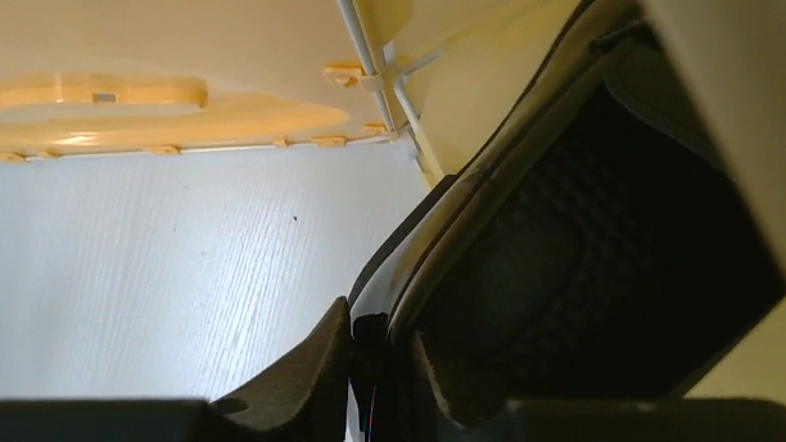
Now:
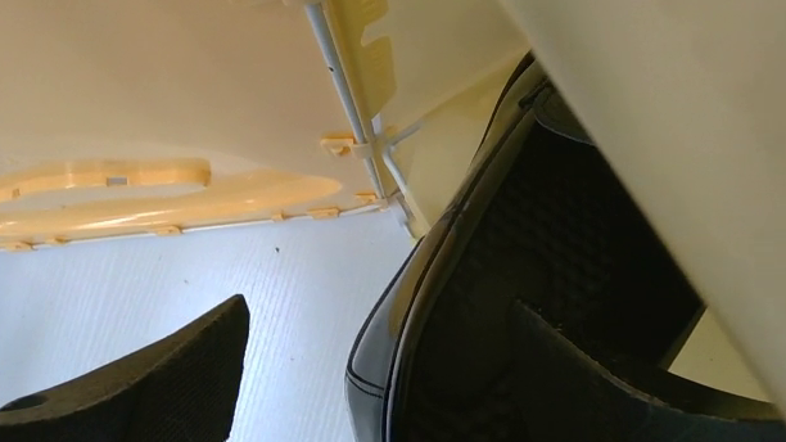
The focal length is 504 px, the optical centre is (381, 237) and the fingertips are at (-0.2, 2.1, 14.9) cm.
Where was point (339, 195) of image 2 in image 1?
[346, 125]
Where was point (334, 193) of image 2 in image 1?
[341, 123]
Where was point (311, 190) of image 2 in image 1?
[316, 118]
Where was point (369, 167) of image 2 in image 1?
[378, 100]
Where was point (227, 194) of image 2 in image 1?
[226, 117]
